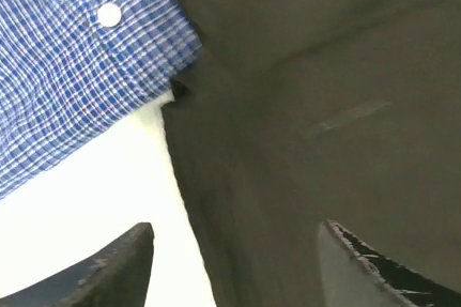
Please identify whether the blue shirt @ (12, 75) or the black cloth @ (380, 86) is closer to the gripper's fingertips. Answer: black cloth
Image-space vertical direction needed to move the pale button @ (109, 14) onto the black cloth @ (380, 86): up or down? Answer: down
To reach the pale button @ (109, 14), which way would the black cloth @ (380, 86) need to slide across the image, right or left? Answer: left
